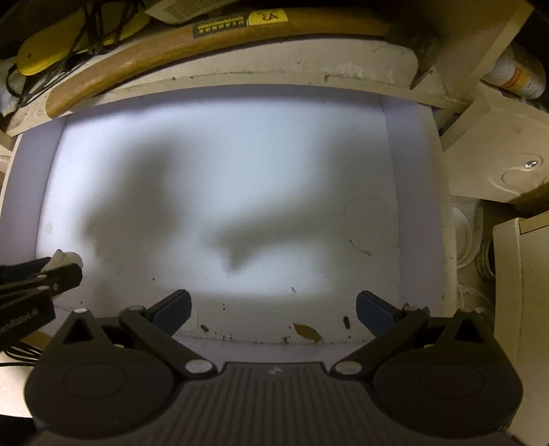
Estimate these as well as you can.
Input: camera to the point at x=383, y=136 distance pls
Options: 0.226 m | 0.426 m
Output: 0.226 m
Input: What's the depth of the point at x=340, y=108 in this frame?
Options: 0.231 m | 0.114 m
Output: 0.231 m
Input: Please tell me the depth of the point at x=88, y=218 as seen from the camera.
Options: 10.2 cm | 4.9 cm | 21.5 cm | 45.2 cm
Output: 21.5 cm
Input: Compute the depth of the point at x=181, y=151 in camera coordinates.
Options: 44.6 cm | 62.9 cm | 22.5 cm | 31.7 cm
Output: 22.5 cm
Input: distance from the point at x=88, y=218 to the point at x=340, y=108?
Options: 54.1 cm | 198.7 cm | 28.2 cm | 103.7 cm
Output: 28.2 cm
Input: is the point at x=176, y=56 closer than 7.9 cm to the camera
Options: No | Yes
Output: No
